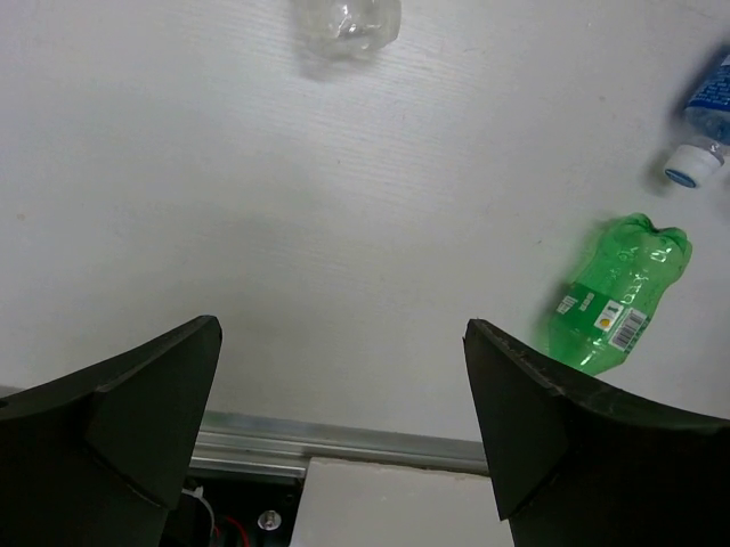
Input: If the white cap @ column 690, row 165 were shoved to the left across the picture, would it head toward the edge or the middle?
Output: the middle
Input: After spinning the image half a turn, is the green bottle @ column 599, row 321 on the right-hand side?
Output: no
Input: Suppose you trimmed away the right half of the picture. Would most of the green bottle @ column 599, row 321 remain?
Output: no
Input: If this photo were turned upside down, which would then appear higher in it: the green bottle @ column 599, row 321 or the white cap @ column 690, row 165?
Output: the green bottle
